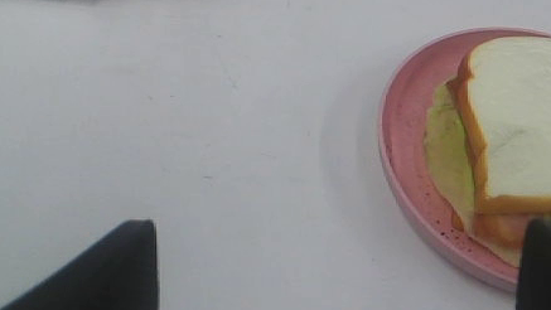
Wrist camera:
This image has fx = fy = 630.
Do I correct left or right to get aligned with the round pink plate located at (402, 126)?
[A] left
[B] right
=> [B]
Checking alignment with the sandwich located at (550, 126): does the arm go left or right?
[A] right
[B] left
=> [A]
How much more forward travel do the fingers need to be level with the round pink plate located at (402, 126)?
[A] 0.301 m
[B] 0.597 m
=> [A]
